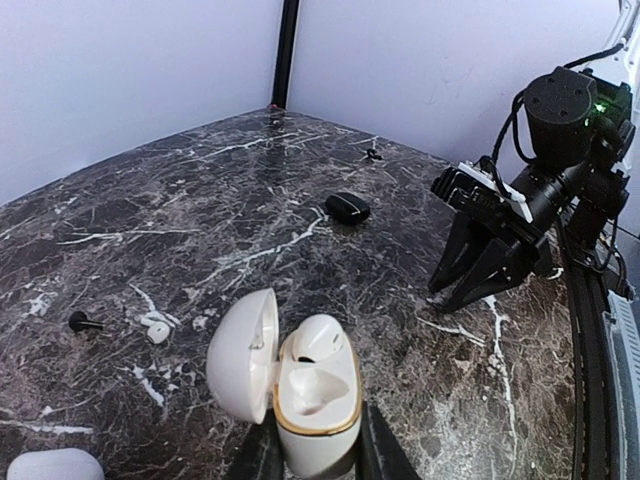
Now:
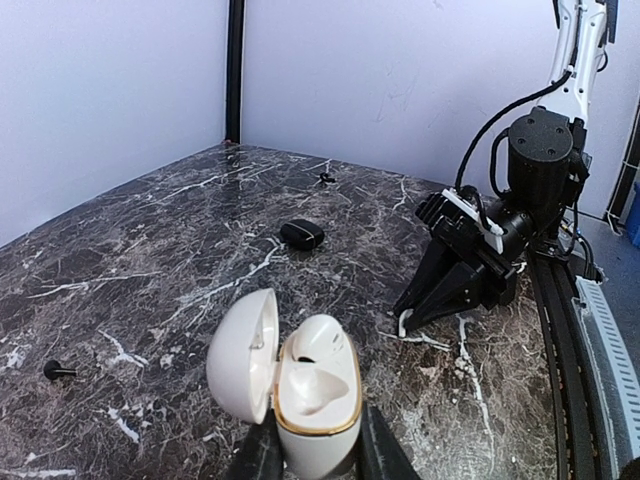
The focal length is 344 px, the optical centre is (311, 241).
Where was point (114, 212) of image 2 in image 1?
[154, 165]
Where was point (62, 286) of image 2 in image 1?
[94, 235]
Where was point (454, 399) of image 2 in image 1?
[484, 396]
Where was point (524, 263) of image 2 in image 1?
[561, 269]
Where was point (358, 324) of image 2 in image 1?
[398, 307]
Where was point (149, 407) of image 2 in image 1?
[177, 370]
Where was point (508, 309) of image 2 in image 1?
[542, 313]
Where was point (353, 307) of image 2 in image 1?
[394, 289]
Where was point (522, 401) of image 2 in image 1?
[547, 408]
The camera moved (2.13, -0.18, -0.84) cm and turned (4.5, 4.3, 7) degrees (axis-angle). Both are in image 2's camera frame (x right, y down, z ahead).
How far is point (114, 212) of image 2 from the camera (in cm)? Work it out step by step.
Same point in image 1: (154, 165)
Lens distortion: too large to triangulate
Depth ≈ 48.2 cm
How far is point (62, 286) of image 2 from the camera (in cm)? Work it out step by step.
Same point in image 1: (94, 235)
Lens distortion: too large to triangulate
Depth ≈ 32.0 cm
